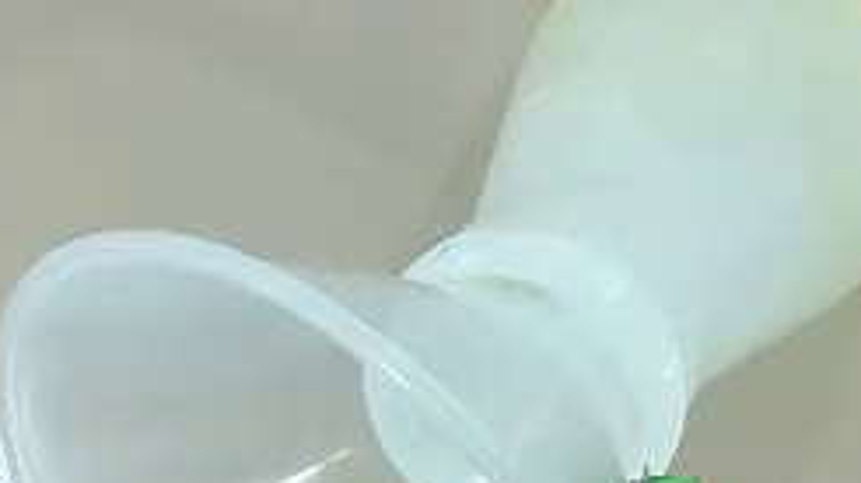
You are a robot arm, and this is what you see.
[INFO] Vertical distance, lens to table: 13 in.
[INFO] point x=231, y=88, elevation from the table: 0 in.
